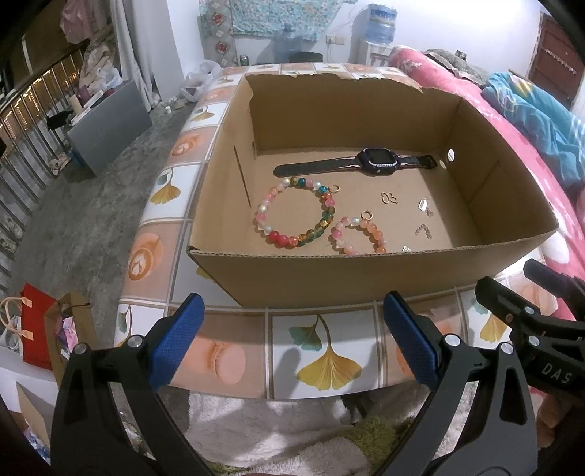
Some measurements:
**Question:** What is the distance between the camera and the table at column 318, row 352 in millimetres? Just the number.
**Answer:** 165

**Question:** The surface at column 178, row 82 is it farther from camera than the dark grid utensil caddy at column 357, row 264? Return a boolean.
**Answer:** can't see any dark grid utensil caddy

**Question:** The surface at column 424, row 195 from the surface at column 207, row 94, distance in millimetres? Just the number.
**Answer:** 487

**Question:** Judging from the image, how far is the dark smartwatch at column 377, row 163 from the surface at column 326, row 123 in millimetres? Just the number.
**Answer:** 82

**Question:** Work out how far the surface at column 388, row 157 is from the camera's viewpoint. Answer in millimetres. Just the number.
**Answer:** 266

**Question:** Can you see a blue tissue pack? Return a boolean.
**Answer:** false

